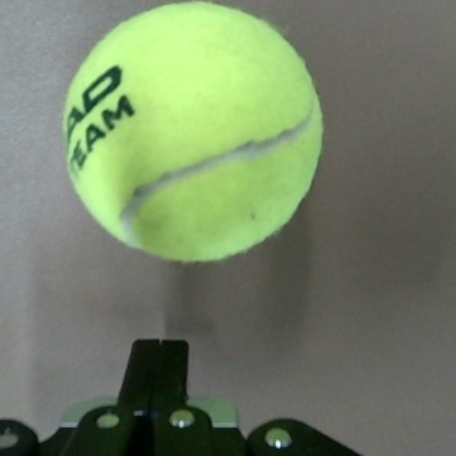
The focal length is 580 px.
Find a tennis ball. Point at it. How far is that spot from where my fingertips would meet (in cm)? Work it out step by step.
Where the fingertips would meet: pixel (158, 373), depth ≈ 16.4 cm
Tennis ball: pixel (195, 123), depth ≈ 12.5 cm
Forward = object depth - fingertip depth = 12.5 - 16.4 = -3.9 cm
Right of the fingertips ≈ 1.0 cm
Down from the fingertips ≈ -6.9 cm
Total distance = sqrt(forward^2 + right^2 + down^2) = sqrt((-3.9)^2 + 1.0^2 + (-6.9)^2) = 8.0 cm
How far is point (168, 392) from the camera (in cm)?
13.2
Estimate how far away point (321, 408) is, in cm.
18.8
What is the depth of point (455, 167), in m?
0.18
